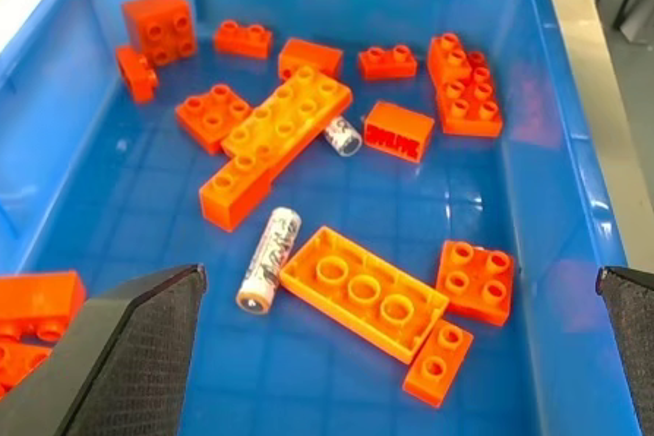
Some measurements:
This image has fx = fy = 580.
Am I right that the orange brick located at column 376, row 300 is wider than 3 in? No.
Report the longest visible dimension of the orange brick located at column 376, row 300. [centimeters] 6.0 cm.
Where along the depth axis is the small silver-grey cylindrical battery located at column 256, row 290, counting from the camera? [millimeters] 222 mm.
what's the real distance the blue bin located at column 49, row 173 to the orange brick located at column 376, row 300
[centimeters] 15.1 cm.
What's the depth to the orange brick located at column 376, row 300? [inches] 8.7 in.
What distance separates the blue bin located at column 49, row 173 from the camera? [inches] 9.7 in.
